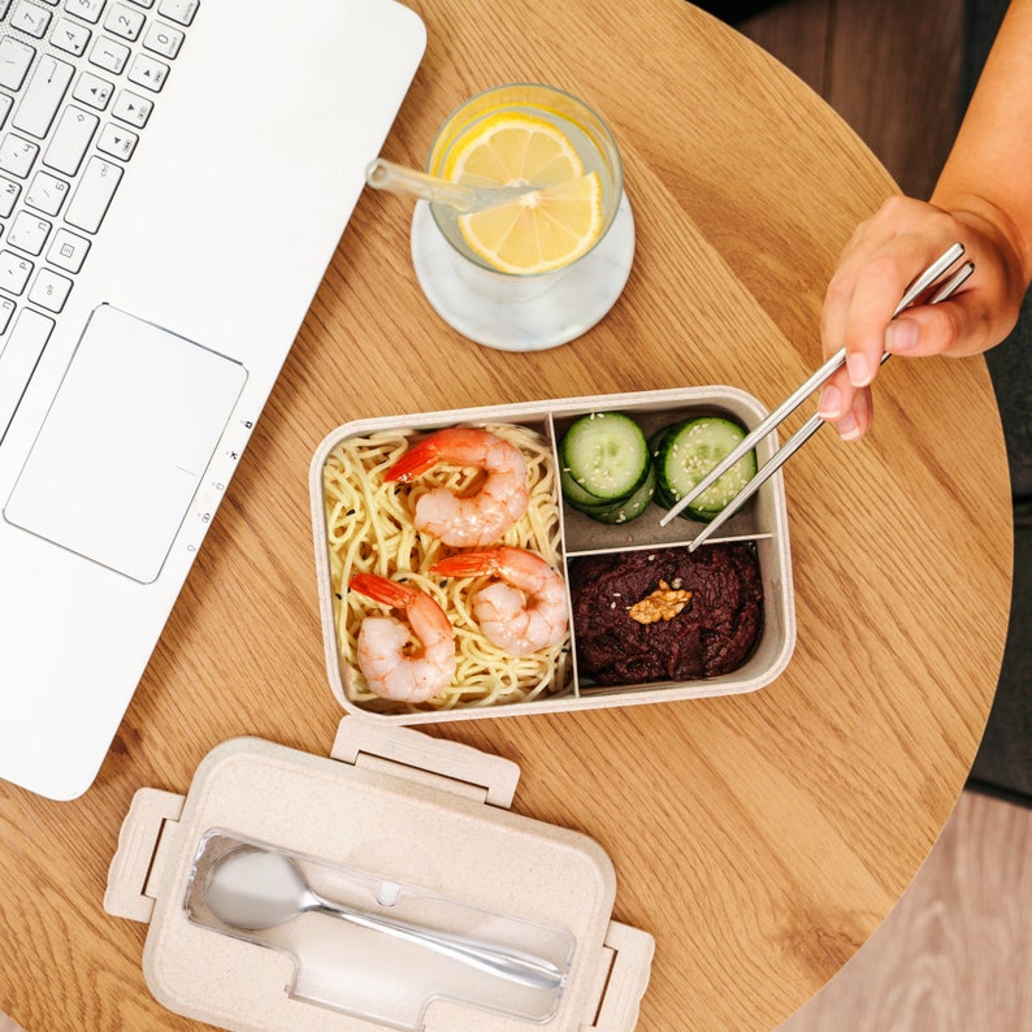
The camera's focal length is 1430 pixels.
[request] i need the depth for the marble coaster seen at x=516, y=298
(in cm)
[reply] The depth is 62.1cm.
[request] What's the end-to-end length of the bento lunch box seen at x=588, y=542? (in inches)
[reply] It's about 7.8in long.
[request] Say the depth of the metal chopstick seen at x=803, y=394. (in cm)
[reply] Somewhere near 55.0cm.
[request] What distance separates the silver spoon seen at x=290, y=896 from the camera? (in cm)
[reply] Around 61.7cm.
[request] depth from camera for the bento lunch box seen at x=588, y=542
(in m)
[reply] 0.637m or so.
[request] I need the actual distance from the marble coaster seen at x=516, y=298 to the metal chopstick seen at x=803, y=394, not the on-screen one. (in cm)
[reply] It comes to 14.0cm.
